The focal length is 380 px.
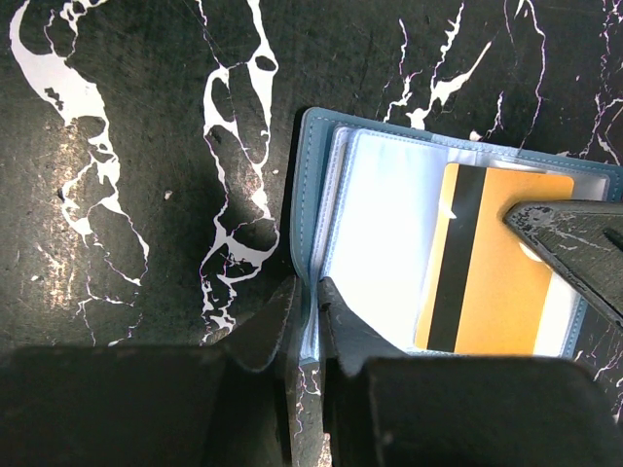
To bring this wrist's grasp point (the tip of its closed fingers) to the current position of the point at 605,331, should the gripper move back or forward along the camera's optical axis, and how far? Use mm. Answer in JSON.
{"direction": "forward", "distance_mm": 87}

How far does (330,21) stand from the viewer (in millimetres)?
136

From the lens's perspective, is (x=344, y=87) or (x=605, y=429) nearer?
(x=605, y=429)

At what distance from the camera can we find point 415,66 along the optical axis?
151 millimetres

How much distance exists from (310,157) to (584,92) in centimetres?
14.5

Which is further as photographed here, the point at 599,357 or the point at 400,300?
the point at 599,357

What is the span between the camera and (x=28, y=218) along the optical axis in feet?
0.394

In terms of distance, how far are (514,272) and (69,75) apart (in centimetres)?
18.4

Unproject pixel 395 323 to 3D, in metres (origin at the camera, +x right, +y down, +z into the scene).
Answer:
(0.037, 0.039, 0.169)

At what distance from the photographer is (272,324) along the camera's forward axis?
0.311ft

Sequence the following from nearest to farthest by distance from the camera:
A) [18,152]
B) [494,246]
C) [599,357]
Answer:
1. [18,152]
2. [494,246]
3. [599,357]

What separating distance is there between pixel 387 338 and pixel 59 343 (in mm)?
129

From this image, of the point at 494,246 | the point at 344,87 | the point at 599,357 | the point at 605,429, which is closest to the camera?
the point at 605,429

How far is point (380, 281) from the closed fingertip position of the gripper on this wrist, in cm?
3.3

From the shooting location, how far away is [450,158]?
0.160 meters

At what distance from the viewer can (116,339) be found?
0.139m

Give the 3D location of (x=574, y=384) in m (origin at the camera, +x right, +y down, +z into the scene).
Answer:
(0.022, 0.012, 0.032)

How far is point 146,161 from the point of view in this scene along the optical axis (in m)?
0.128

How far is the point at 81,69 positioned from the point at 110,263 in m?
0.063

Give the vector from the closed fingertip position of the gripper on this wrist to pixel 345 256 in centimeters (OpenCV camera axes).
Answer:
(1.5, -1.1, 0.6)

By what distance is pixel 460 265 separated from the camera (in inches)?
6.57

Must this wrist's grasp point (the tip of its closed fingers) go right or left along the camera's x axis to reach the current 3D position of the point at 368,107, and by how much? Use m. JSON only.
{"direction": "right", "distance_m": 0.024}

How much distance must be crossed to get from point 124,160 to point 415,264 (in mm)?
120

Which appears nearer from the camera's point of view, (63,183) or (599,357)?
(63,183)

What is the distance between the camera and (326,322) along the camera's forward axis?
10.1 centimetres

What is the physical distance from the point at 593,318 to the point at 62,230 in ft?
0.916

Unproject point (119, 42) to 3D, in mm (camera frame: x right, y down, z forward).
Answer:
(-60, -61, 117)
